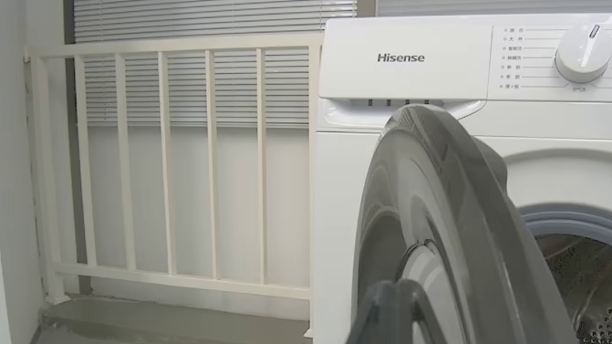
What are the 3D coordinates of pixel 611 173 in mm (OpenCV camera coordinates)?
(331, -4, 436)

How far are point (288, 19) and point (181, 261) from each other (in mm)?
947

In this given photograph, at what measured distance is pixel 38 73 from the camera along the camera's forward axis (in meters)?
1.88

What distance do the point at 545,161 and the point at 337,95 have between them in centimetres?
25.9

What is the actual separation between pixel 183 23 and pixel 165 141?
0.42 metres

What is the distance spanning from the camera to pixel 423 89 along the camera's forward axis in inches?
20.57

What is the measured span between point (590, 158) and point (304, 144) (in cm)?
116.1

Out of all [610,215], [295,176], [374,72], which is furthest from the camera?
[295,176]

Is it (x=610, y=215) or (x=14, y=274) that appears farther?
(x=14, y=274)

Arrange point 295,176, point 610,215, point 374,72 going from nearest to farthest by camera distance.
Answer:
point 610,215 → point 374,72 → point 295,176

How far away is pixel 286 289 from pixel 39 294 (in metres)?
1.00

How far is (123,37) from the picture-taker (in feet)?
6.13

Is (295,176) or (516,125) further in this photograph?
(295,176)

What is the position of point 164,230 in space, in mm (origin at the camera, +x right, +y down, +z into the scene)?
(-512, 224, 1781)

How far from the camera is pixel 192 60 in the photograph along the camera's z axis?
5.495ft

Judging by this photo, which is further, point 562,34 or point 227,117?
point 227,117

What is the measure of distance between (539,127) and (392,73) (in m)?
0.18

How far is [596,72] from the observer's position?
16.90 inches

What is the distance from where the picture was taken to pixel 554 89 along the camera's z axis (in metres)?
0.46

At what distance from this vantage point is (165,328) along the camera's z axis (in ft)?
5.66

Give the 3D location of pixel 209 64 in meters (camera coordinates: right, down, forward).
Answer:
(-0.300, -0.340, 1.620)

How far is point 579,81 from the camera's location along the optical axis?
444mm

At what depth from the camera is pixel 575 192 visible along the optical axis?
1.484ft
